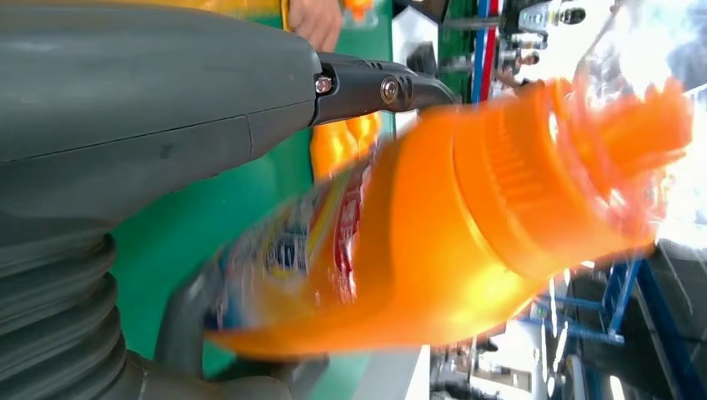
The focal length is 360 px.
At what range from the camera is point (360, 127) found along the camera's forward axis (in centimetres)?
66.4

